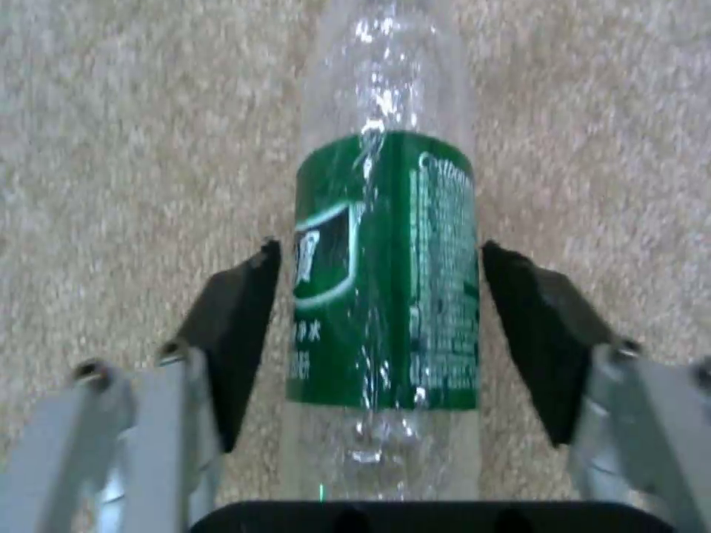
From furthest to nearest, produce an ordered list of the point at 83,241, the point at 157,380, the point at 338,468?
the point at 83,241
the point at 338,468
the point at 157,380

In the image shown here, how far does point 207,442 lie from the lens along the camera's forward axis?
78 mm

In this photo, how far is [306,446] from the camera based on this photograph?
0.098m

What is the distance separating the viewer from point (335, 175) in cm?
10.3

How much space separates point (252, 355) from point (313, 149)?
50 millimetres

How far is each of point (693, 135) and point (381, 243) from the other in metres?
0.173

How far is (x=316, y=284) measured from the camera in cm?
10.2

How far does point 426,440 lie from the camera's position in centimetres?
9.1

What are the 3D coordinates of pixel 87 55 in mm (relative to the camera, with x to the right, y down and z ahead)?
(-120, -70, 160)

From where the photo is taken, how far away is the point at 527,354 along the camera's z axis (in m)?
0.105

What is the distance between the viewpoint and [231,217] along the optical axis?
15.7 centimetres

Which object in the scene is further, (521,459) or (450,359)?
(521,459)

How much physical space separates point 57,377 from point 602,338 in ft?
0.636

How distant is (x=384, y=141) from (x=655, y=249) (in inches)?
5.70

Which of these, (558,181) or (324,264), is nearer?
(324,264)

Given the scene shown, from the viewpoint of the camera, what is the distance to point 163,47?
161mm

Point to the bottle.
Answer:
(386,267)

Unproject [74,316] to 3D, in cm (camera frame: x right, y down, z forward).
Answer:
(-11.9, 1.6, 15.1)
